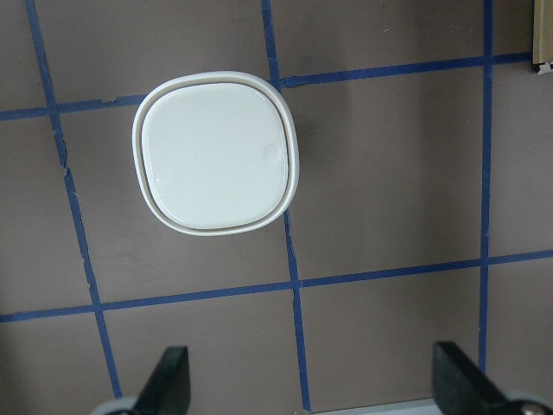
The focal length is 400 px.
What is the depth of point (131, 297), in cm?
49.4
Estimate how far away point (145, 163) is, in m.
0.320
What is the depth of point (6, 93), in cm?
42.8
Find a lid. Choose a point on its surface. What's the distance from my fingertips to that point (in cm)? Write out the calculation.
Where the fingertips would meet: at (308, 355), depth ≈ 16.0 cm
Lid: at (216, 147), depth ≈ 31.9 cm
Ahead = object depth − fingertip depth = 31.9 − 16.0 = 15.9 cm
Right of the fingertips ≈ -6.3 cm
Down from the fingertips ≈ -10.6 cm
Distance = √(ahead² + right² + down²) = √(15.9² + (-6.3)² + (-10.6)²) = 20.1 cm
